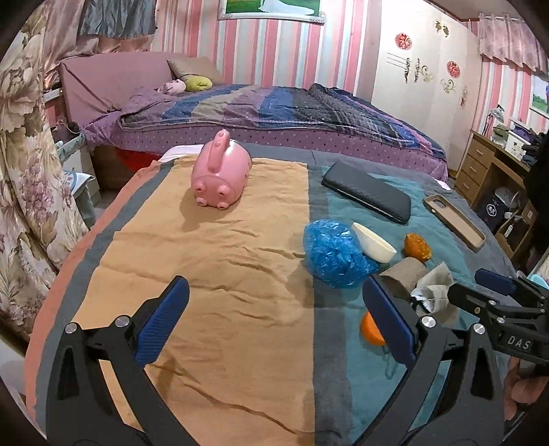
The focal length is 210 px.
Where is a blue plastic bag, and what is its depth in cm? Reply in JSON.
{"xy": [334, 257], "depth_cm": 17.8}
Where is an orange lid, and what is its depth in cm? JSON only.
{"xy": [370, 332], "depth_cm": 14.7}
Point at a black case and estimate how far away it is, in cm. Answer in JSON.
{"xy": [343, 178], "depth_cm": 32.2}
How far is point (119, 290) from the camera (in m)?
0.15
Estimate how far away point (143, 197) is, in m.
0.27
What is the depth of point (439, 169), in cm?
79.1
